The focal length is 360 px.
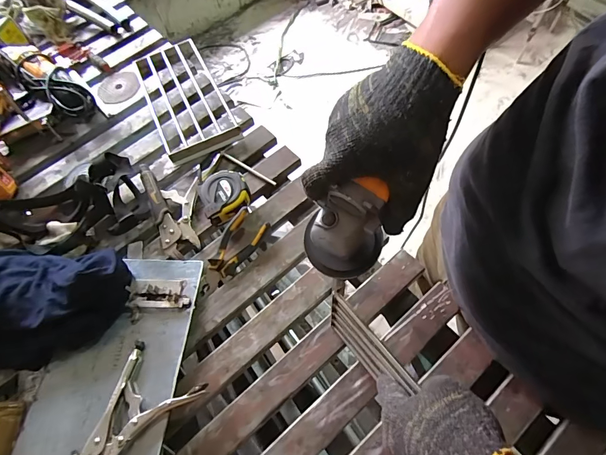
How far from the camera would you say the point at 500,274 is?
334 millimetres

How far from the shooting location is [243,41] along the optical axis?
7.062ft

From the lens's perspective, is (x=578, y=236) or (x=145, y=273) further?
(x=145, y=273)

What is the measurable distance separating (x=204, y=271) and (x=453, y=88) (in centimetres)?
45.6

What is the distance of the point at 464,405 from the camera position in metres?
0.32

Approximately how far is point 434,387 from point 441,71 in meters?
0.28

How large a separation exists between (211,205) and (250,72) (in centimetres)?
168.3

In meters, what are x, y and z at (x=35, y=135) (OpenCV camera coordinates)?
(-0.563, -0.193, 0.754)

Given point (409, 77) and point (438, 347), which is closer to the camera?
point (409, 77)

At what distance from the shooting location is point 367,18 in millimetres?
2099

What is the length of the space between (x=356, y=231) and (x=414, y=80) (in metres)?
0.15

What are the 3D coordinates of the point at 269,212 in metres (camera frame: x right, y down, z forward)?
(-0.060, -0.027, 0.639)

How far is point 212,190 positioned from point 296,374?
32.9cm

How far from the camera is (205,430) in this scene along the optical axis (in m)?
0.49

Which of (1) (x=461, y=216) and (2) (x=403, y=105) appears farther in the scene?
(1) (x=461, y=216)

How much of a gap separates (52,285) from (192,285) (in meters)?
0.20

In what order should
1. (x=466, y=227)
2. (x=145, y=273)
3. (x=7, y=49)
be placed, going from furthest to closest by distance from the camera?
(x=7, y=49)
(x=145, y=273)
(x=466, y=227)

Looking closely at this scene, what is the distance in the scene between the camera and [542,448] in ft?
1.51

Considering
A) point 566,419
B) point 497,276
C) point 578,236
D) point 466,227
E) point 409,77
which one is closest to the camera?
point 578,236

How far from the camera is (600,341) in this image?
27.2 cm

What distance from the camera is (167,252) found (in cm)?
61.2

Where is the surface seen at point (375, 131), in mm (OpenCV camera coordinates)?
(62, -82, 305)

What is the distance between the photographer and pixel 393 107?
302mm
